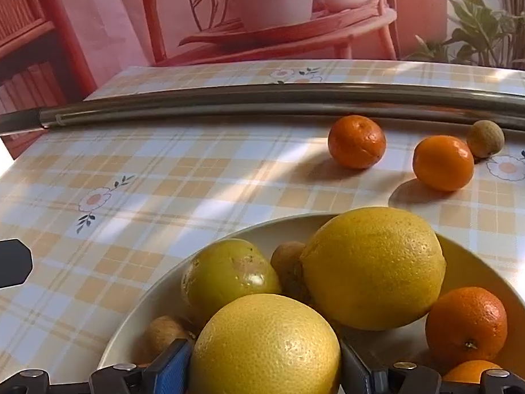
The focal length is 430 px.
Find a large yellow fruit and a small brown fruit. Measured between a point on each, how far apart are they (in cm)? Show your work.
Large yellow fruit: pixel (263, 366), depth ~ 11.2 cm
Small brown fruit: pixel (485, 137), depth ~ 25.7 cm
Gap across the image ~ 18.5 cm
Depth gap = 25.7 - 11.2 = 14.5 cm
Distance = sqrt(gap across the image**2 + depth gap**2) = sqrt(18.5**2 + 14.5**2) = 23.5 cm
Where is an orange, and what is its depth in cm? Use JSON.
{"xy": [441, 163], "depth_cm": 24.0}
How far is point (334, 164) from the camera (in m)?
0.299
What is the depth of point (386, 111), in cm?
31.2
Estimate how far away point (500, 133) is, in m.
0.256
